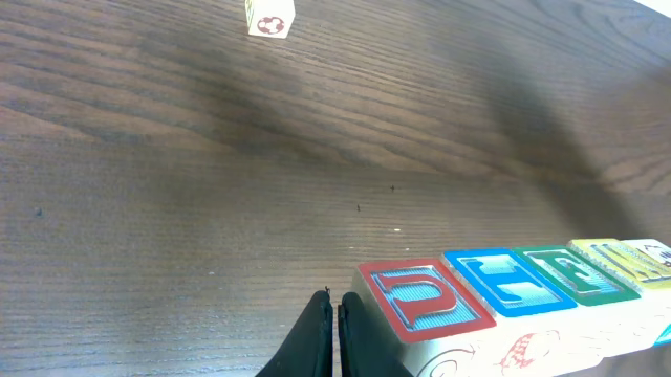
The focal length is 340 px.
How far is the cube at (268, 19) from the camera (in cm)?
24.6
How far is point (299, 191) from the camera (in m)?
0.253
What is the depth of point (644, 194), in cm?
45.4
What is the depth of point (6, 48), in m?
0.199
